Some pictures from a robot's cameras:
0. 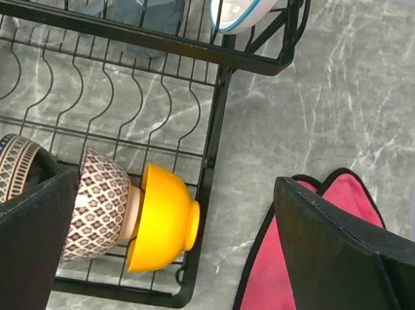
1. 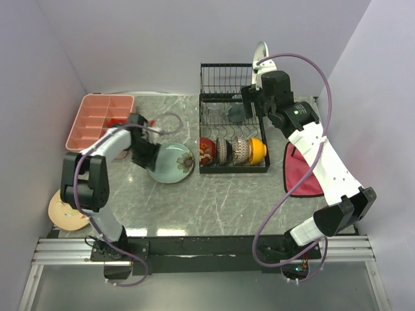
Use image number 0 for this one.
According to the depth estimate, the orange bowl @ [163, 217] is 0.352 m from the camera.
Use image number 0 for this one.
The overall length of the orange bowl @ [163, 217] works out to 0.094 m.
